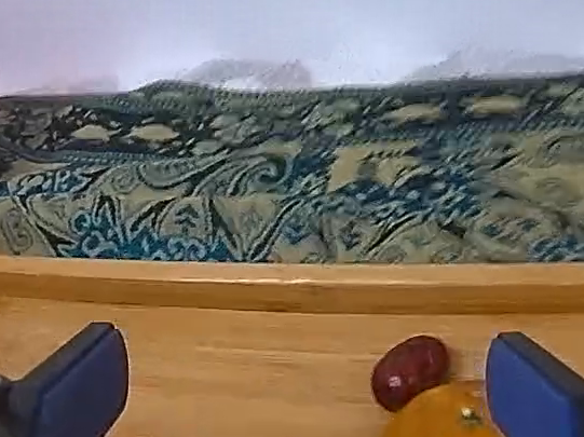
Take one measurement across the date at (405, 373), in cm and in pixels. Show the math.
Physical size ~ 3.0 cm
Endpoints: (372, 392), (448, 349)
Size in the image = sqrt((448 - 372)**2 + (392 - 349)**2) = 87 px
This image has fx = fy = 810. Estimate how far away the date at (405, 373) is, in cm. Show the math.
Depth = focal length * physical size / size in the image = 810 * 3.0 / 87 = 27.9 cm
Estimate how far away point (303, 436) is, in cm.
26.6
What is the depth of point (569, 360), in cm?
27.0
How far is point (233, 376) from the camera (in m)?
0.296
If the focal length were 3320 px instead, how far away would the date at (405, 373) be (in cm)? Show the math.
Depth = focal length * physical size / size in the image = 3320 * 3.0 / 87 = 114.5 cm
